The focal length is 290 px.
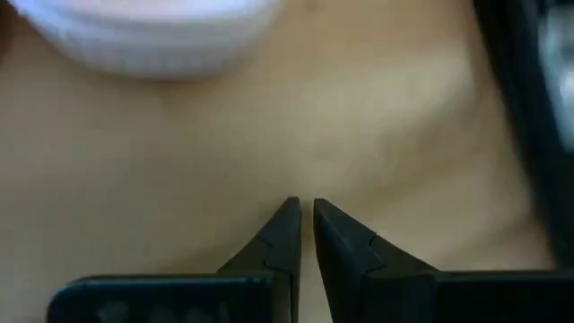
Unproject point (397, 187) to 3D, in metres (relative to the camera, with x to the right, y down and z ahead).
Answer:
(0.047, 0.012, 0.124)

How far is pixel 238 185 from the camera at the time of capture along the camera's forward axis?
0.342 ft

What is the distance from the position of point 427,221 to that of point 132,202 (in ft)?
0.385

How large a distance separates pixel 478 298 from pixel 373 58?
10.7cm

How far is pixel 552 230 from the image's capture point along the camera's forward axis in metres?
0.141

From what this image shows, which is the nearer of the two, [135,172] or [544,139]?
[135,172]

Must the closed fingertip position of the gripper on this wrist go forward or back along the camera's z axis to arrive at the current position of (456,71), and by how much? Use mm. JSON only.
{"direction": "forward", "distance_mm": 27}

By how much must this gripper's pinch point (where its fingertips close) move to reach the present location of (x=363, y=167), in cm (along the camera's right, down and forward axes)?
(2.1, -1.6, 1.1)

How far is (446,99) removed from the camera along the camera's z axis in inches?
5.27

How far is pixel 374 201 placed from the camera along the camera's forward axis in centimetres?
12.1

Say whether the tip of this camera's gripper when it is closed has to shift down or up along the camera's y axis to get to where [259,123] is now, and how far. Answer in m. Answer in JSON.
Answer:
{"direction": "up", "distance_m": 0.032}

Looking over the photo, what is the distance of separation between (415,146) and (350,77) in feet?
0.138

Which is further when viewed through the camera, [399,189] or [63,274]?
[399,189]

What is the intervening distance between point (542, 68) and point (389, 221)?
93 millimetres

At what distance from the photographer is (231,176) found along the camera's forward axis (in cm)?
10.4

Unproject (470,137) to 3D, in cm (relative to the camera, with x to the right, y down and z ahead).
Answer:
(8.7, -1.1, 13.7)

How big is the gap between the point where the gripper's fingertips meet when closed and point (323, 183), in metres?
0.012

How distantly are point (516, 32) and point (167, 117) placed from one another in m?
0.153

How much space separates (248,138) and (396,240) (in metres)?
0.075

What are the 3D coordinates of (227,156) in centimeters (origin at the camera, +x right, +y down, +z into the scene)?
(-2.1, -0.2, 10.4)

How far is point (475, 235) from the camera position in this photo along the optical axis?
0.135m

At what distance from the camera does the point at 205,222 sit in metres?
0.100

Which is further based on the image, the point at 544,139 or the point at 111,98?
the point at 544,139

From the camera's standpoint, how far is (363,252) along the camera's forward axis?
0.067 m

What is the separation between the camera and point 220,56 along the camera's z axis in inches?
3.97
